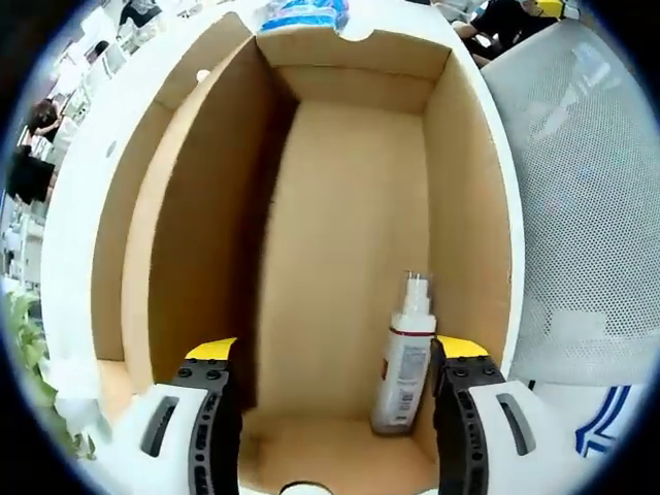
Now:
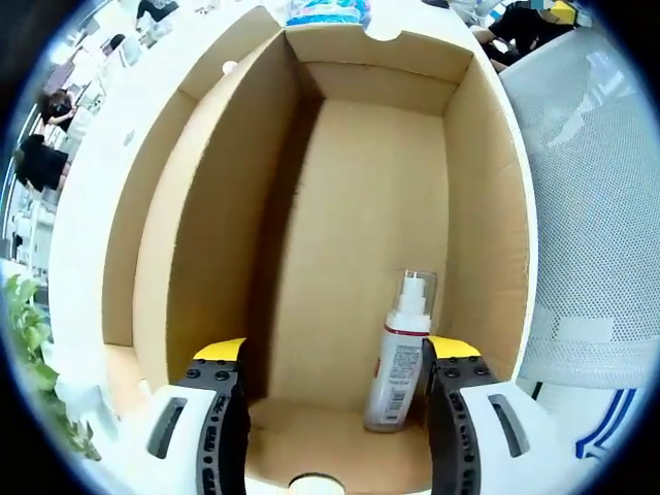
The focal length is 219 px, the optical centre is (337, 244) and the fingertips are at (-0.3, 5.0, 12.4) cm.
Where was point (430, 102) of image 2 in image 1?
[408, 101]
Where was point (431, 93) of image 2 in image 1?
[409, 92]
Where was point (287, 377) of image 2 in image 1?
[277, 383]
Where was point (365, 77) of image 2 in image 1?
[341, 79]
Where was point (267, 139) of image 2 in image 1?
[241, 147]
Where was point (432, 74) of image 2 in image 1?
[409, 73]
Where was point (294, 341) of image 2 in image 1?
[281, 346]
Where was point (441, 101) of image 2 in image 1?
[420, 100]
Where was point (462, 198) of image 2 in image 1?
[443, 197]
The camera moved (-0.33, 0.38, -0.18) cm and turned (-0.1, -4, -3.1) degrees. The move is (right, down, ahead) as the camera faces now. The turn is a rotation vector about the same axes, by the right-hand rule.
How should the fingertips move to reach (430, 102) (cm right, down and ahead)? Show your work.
Same point in image 1: (408, 101)
Lens distortion: too large to triangulate
Depth: about 16.4 cm
Right of the camera: about 9.0 cm
Down from the camera: about -13.7 cm
From the fingertips = (right, down, depth) - fingertips = (9.0, -13.7, 16.4) - (-0.3, 5.0, 12.4) = (9.3, -18.7, 4.0) cm
Would the fingertips close on that exact spot? no
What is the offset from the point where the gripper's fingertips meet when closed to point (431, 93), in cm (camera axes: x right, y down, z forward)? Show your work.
Same point in image 1: (409, 92)
Lens distortion: too large to triangulate
Depth: about 15.2 cm
Right of the camera: about 8.7 cm
Down from the camera: about -14.0 cm
From the fingertips = (right, down, depth) - fingertips = (8.7, -14.0, 15.2) - (-0.3, 5.0, 12.4) = (9.0, -19.0, 2.8) cm
Would the fingertips close on that exact spot? no
